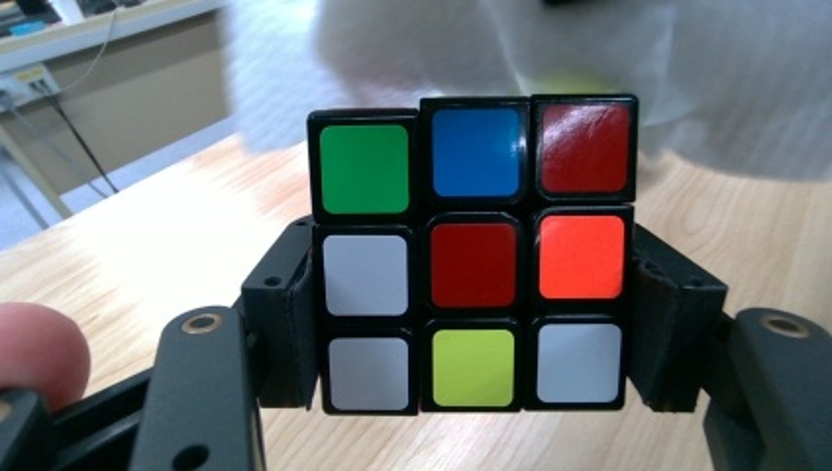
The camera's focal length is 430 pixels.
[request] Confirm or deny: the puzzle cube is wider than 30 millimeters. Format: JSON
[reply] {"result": true}
